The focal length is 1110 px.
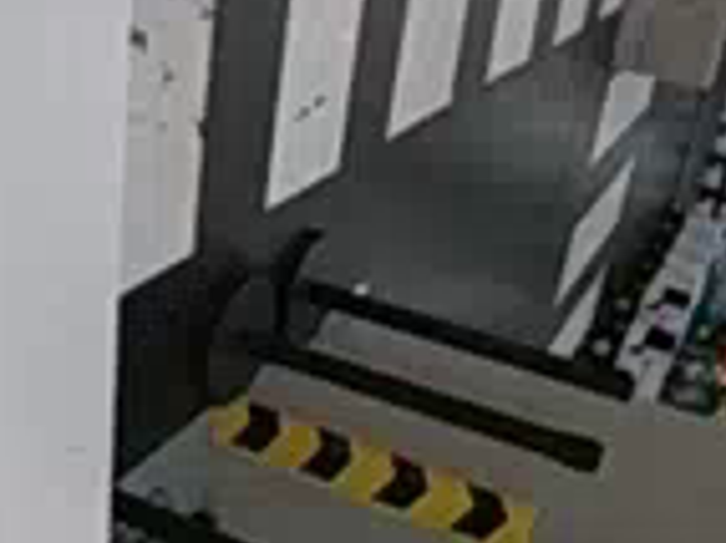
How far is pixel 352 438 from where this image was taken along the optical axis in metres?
2.559

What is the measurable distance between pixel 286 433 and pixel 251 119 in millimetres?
748

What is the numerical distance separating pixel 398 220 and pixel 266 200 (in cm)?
103.1

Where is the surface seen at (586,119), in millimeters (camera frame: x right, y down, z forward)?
(1224, -840, 6178)

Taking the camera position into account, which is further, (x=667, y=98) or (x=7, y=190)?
(x=667, y=98)

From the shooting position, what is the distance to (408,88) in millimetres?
3279

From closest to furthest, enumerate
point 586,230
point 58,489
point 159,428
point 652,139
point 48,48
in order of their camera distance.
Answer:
1. point 48,48
2. point 58,489
3. point 159,428
4. point 586,230
5. point 652,139

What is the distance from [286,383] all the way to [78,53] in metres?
2.299

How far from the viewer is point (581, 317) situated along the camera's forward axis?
28.311 feet

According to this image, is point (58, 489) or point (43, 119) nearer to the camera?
point (43, 119)

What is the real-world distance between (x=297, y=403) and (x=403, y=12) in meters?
1.128

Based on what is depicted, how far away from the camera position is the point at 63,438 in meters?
0.588

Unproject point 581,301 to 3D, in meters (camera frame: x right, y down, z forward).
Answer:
(1.619, 0.232, 8.330)

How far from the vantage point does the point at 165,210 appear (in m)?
2.160

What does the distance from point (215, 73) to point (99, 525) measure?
64.39 inches

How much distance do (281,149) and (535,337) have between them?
4534mm

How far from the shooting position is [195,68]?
6.928 feet

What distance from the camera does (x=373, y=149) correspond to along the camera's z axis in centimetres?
316.2

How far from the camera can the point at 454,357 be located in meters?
3.299

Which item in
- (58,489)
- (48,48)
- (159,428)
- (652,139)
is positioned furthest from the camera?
(652,139)

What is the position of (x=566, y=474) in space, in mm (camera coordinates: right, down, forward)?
(485, 491, 2667)

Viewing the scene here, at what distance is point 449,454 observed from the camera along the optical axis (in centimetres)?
263.2

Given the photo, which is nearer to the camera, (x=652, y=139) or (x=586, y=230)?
(x=586, y=230)
